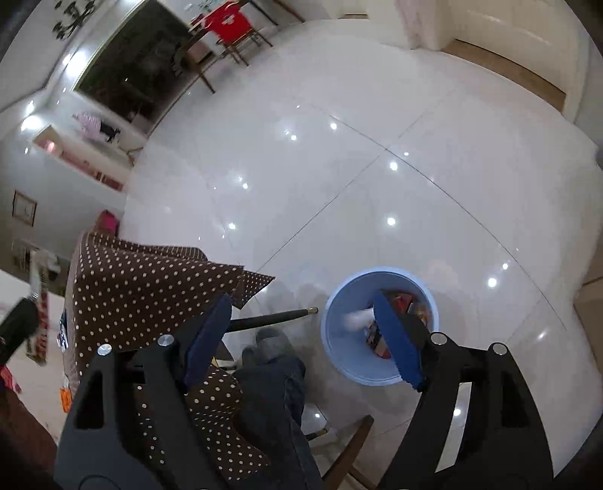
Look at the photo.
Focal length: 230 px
Not the pixel distance, the real one: how far is the point at (218, 126) from the light blue trash bin at (339, 339)? They're about 1980 mm apart.
How far back from the lens is the point at (472, 334)? The point at (472, 334) sits about 529 mm away.
please estimate depth for the light blue trash bin at (339, 339) It's about 531 mm away.
Using depth, how far is the point at (379, 103) from the point at (472, 334)? 1099 mm or so.
Is the point at (379, 103) in front of the point at (241, 101), as seen from the camera? (yes/no) Yes
